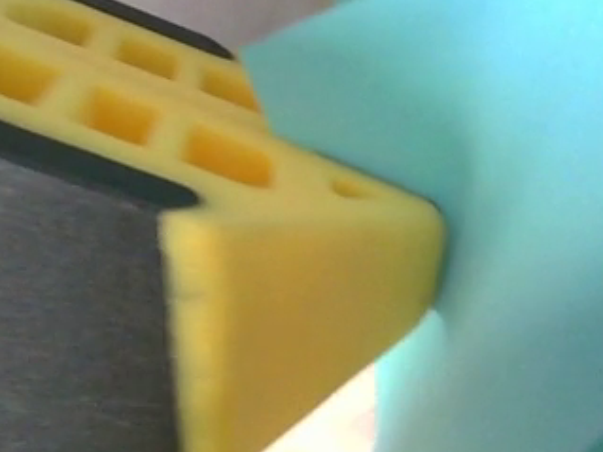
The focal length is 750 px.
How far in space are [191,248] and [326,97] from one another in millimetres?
34

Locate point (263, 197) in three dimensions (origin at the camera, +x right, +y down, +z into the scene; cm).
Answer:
(-0.4, -0.3, 7.2)

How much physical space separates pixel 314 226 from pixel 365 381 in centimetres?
4.5

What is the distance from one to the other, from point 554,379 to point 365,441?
0.04 m

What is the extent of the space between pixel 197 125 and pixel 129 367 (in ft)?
0.09

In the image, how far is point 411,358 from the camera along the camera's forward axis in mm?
102

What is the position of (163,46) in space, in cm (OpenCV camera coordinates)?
(-1.8, -2.3, 9.7)

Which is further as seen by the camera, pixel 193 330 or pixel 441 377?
pixel 441 377

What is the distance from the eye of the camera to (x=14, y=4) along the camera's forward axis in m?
0.09

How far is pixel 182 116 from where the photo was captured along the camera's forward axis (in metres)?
0.08

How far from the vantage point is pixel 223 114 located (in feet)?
0.28

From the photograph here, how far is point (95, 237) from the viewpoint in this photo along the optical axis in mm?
62

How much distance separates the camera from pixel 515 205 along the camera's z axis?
87mm

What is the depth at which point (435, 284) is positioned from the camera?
0.10 m

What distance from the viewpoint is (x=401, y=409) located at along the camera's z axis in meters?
0.10

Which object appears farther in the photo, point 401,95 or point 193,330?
point 401,95

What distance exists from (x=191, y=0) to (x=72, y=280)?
0.08 meters

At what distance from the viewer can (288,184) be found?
0.253 ft

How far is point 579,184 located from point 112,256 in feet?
0.16

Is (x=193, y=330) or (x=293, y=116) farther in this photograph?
(x=293, y=116)

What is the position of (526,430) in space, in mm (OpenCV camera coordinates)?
(27, 25, 89)
